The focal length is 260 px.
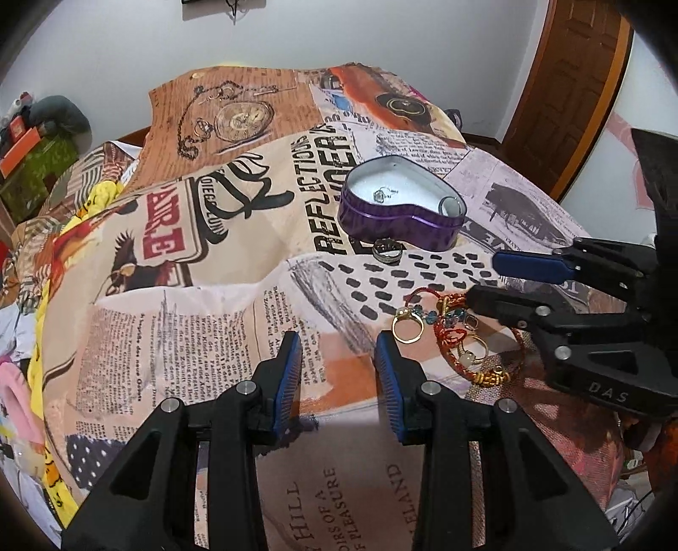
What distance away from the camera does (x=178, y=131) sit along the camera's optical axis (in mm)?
413

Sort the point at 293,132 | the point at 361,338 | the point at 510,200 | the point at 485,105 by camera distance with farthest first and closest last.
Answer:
the point at 485,105
the point at 293,132
the point at 510,200
the point at 361,338

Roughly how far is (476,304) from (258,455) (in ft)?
0.462

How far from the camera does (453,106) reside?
1.468 m

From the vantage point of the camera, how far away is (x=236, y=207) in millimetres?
235

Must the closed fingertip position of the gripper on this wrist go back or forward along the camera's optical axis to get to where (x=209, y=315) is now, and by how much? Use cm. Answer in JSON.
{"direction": "forward", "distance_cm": 2.5}

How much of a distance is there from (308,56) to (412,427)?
1533 mm

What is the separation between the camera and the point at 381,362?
103 millimetres

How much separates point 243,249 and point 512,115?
2335 millimetres

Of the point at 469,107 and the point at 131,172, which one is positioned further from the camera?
the point at 469,107

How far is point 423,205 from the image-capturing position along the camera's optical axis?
0.653ft

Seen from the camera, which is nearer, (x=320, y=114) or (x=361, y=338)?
(x=361, y=338)

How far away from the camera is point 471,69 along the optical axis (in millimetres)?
1203

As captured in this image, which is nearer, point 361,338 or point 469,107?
point 361,338

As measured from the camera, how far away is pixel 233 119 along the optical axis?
44.9cm

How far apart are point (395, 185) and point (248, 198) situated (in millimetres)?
139

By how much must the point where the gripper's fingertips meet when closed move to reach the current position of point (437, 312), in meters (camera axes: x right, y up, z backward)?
(0.060, 0.011, -0.021)

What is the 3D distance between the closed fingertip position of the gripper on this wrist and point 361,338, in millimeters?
14

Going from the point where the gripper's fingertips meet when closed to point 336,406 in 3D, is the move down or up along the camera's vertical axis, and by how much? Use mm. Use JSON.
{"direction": "down", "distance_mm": 28}

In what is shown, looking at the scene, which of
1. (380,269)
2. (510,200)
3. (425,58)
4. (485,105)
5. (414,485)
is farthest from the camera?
(485,105)

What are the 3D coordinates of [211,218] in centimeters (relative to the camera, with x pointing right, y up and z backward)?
(-12.1, 5.2, -22.1)

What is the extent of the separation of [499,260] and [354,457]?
5.75 inches

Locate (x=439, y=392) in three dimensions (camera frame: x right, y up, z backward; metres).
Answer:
(0.032, -0.039, -0.074)

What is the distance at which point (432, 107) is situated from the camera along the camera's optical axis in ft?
1.974

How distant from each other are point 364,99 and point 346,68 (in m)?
0.177

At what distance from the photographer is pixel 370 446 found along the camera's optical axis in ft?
0.318

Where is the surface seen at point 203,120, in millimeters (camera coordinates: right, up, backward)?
(-283, 317, -417)
